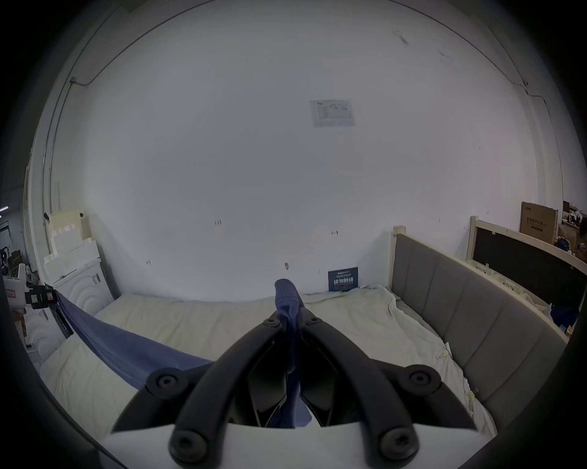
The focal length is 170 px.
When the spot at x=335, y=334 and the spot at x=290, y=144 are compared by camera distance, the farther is the spot at x=290, y=144.
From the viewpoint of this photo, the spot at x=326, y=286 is 0.96 metres away.
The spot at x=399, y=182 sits 0.82 metres from the camera.
